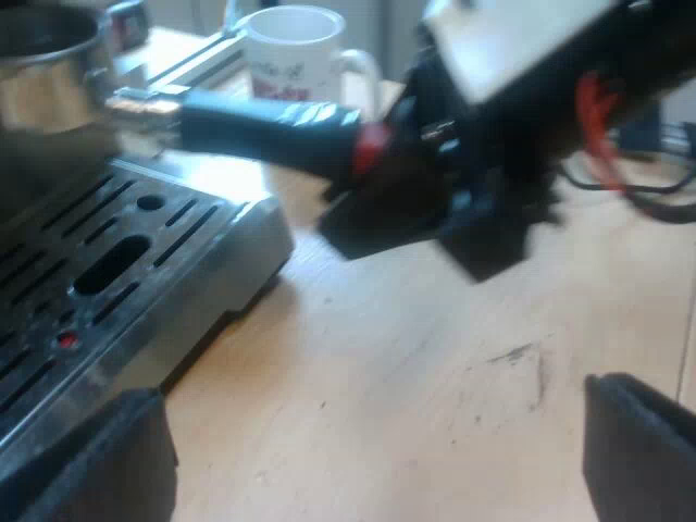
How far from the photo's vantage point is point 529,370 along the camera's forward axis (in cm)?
39.0

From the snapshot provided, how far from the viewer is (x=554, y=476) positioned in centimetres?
33.7

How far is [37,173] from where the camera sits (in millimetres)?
399

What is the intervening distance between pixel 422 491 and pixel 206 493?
0.350 ft

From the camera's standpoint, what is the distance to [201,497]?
0.32m

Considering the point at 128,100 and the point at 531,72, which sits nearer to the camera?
the point at 531,72

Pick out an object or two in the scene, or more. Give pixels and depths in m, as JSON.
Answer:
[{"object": "white mug", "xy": [294, 53], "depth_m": 0.512}, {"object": "metal holder", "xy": [48, 76], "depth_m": 0.272}]

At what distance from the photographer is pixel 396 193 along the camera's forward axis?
0.792 feet

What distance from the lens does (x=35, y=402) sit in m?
0.29

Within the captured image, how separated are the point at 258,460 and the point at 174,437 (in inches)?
1.85

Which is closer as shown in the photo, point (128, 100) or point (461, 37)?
point (461, 37)

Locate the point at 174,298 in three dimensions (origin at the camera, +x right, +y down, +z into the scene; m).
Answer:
(-0.097, 0.011, 0.351)

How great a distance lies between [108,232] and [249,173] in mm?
176

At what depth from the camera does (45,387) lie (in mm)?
301

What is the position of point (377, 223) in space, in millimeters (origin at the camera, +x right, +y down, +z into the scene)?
(8, -21, 256)

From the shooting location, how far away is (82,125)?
0.29 metres

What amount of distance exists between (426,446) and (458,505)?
35mm

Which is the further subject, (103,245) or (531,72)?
(103,245)
